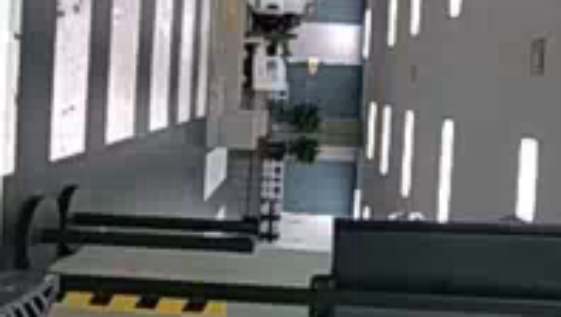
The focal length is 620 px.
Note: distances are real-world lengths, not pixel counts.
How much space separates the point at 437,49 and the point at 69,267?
5.480m

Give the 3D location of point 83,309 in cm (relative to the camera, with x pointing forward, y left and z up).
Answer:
(243.3, 75.8, -57.9)

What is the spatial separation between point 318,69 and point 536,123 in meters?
7.804

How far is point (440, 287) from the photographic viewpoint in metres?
1.697

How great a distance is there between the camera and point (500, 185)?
4.845 meters

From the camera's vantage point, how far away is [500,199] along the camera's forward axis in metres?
4.841

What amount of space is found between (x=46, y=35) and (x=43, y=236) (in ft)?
2.595

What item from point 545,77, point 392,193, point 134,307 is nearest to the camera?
point 134,307

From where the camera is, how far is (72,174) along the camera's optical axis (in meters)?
2.803

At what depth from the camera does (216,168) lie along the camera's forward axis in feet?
23.403

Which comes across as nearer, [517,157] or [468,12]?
[517,157]

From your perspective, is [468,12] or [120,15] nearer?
[120,15]

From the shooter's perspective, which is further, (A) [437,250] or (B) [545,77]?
(B) [545,77]

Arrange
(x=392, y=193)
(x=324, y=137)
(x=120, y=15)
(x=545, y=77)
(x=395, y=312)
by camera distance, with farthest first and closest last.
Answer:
(x=324, y=137), (x=392, y=193), (x=545, y=77), (x=120, y=15), (x=395, y=312)

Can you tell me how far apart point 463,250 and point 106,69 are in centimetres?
210.7

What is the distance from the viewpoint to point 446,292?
169.1cm

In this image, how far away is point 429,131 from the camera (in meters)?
7.340

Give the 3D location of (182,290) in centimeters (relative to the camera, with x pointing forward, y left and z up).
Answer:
(170.1, 26.3, -35.2)

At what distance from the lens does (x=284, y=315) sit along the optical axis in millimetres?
2419

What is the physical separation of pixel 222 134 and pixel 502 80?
3.179 meters

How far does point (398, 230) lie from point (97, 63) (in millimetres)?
1874

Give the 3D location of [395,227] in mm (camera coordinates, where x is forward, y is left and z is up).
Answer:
(1761, -325, -193)

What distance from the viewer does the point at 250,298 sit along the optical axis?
1.669m
